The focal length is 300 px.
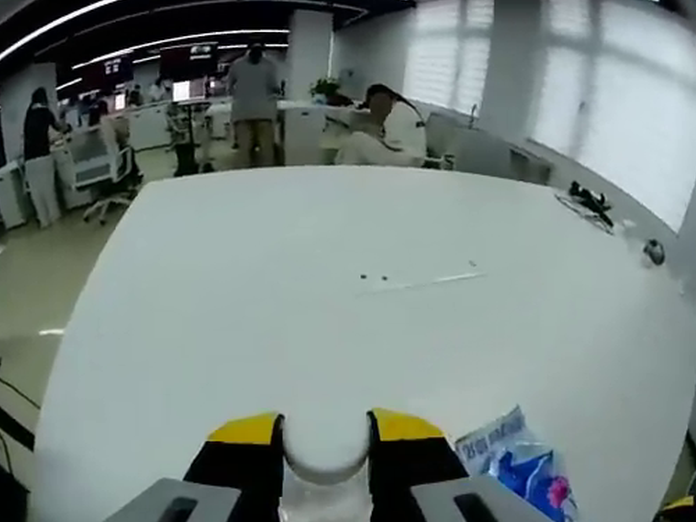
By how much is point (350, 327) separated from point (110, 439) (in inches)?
12.80

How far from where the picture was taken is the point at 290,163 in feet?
10.270

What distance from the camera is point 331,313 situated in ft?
1.281

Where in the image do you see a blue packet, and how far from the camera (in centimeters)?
[519, 475], 18.1 centimeters

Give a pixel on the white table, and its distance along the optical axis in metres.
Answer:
(288, 301), 0.400 metres

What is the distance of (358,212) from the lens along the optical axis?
665mm

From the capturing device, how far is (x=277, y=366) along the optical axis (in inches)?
12.22

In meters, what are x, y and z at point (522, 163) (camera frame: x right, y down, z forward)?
(1.420, -0.807, 1.990)

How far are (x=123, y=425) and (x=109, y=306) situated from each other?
0.209 metres

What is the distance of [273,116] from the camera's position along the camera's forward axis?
2.556 metres

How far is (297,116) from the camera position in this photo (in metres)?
2.856

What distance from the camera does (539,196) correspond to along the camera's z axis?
111.7 cm

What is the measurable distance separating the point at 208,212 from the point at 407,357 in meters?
0.516

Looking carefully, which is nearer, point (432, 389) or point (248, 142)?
point (432, 389)

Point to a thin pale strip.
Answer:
[428,280]

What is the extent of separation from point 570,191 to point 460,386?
1.823m

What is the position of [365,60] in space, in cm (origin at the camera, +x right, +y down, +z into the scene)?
(44.0, -415.5, 506.4)

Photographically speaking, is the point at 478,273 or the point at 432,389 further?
the point at 478,273

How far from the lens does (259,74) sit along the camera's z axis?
2206 mm
